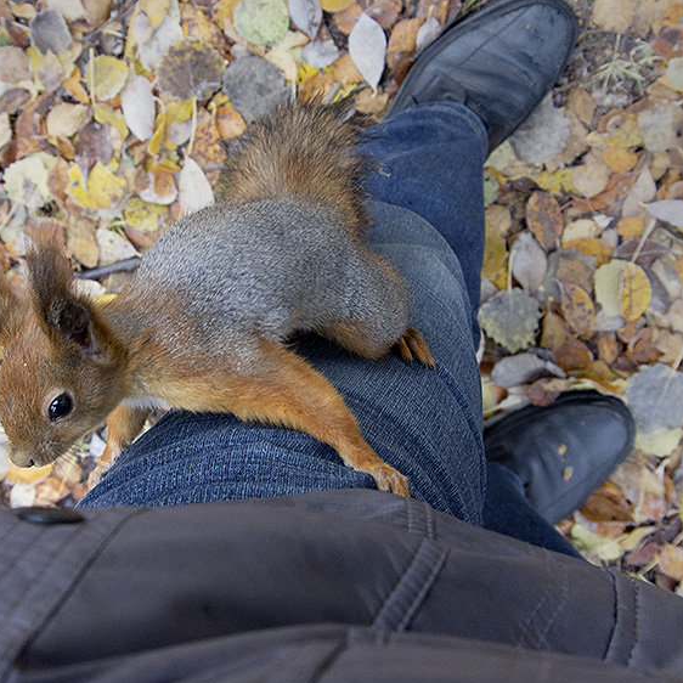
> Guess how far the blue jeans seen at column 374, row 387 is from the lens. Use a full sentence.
The range from the camera to the blue jeans seen at column 374, row 387 is 0.560m.
